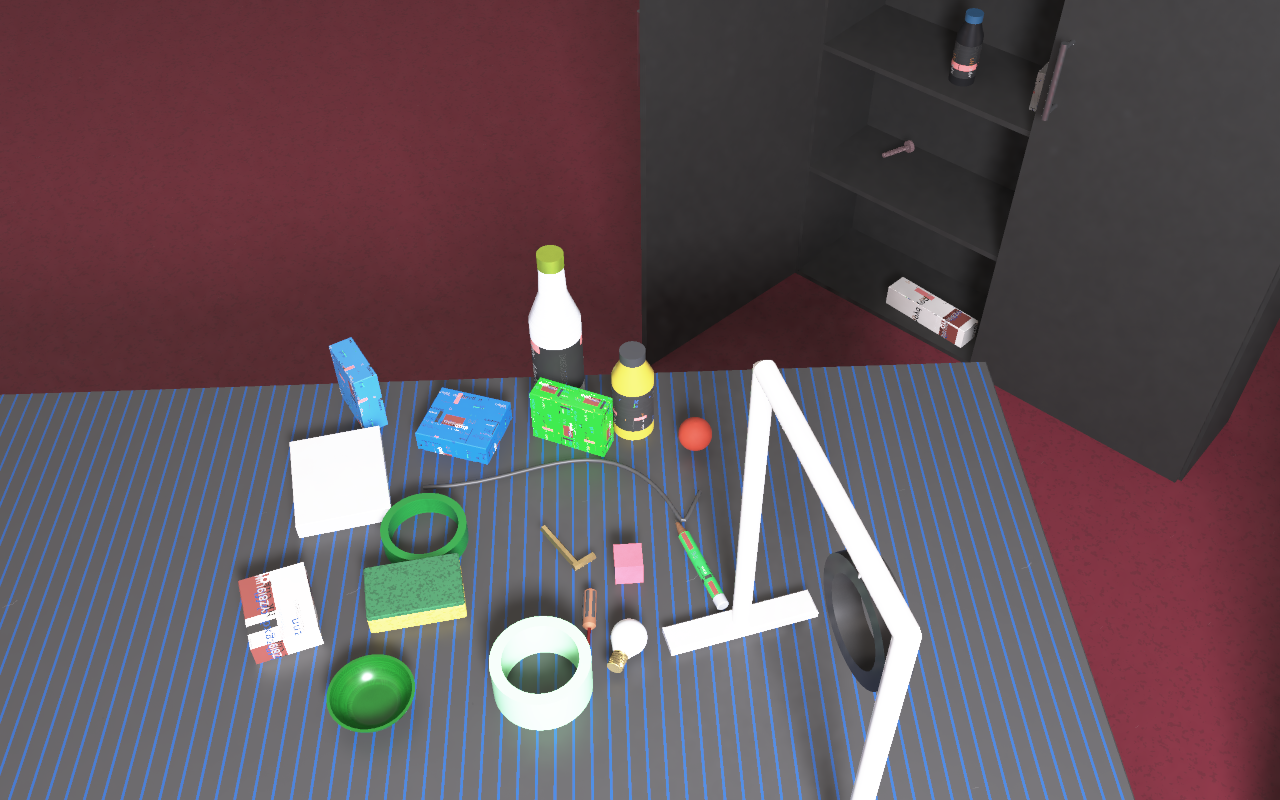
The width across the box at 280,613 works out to 0.07m.
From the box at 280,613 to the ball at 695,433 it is 0.49m.
